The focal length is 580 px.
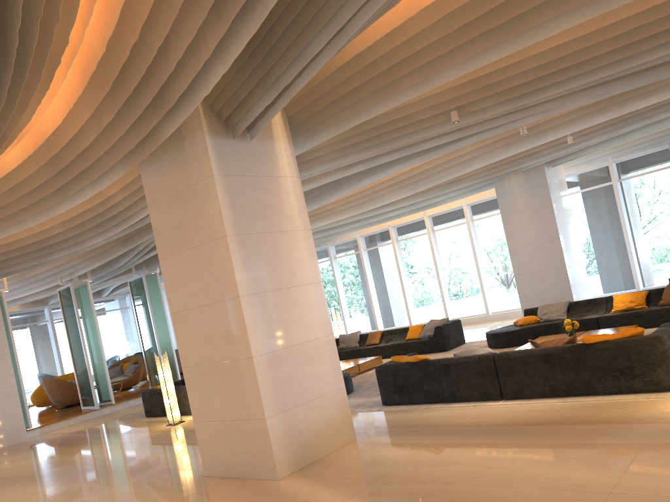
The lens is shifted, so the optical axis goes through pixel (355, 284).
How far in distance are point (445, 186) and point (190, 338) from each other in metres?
8.52

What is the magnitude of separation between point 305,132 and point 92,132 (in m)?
2.35

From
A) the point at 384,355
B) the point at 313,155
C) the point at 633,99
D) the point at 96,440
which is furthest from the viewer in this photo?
the point at 384,355

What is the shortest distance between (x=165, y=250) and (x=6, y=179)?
2.46 metres

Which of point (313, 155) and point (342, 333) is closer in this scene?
point (313, 155)

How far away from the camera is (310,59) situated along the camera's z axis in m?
4.76

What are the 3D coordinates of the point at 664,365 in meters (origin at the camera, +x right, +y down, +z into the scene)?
(3.12, 0.81, 5.84)

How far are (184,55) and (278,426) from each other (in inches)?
140

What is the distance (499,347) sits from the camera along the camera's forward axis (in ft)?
36.7

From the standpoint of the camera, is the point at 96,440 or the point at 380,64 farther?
the point at 96,440

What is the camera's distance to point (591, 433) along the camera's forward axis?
5.17m

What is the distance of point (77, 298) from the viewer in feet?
49.5

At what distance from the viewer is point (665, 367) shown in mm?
5843

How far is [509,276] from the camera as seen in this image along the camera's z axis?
16609 mm

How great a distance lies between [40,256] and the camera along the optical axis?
11.1m

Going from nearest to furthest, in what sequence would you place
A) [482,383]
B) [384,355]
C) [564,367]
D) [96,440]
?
[564,367] < [482,383] < [96,440] < [384,355]

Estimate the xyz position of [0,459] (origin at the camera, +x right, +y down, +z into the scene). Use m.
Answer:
(-6.72, 3.32, 11.00)

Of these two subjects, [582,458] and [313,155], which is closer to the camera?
[582,458]

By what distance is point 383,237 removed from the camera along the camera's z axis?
19.2 m

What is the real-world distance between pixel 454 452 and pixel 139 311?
1303cm

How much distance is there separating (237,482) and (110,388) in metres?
10.0

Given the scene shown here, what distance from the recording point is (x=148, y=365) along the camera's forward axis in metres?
16.5

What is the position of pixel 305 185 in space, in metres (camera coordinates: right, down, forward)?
(-0.83, -1.64, 9.66)
